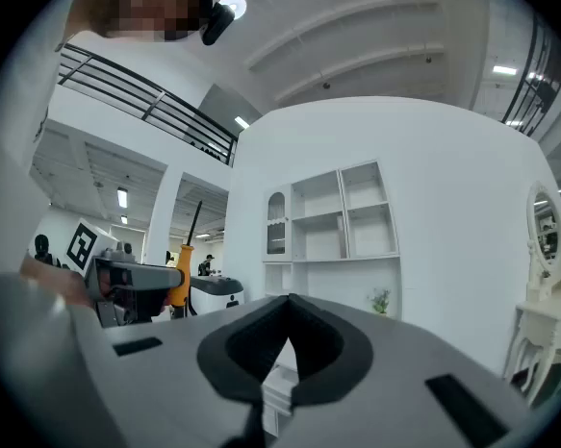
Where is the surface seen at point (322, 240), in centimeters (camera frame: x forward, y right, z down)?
(115.1, 34.5, 13.8)

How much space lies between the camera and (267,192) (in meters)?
1.295

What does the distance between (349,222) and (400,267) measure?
397mm

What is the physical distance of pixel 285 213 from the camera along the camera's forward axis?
3.703ft

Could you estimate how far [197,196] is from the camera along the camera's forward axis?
2722 millimetres

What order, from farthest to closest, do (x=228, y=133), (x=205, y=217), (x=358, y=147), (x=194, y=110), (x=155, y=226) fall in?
(x=205, y=217)
(x=228, y=133)
(x=194, y=110)
(x=155, y=226)
(x=358, y=147)

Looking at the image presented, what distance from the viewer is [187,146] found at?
1786 mm

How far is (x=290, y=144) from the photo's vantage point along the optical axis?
5.356 ft

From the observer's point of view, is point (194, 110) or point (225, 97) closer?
point (194, 110)

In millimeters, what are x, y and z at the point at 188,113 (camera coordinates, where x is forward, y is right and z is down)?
(2012, -1675, -1969)

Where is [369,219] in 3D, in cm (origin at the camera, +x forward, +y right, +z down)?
(96.1, 65.0, -3.4)

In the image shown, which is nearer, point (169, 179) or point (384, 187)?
point (384, 187)

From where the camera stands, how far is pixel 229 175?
2.362 meters

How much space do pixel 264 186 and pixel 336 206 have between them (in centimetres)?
94.1

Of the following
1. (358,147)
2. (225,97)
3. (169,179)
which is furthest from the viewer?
(225,97)

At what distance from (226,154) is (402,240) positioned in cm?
303.1

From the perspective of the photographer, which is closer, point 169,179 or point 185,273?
point 185,273

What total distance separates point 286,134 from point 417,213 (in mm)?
1704

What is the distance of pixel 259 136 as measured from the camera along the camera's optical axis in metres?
2.131

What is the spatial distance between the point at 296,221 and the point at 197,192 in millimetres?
2320

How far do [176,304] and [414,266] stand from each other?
3.813 feet

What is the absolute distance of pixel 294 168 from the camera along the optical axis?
58.73 inches

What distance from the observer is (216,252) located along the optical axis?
540.1 centimetres
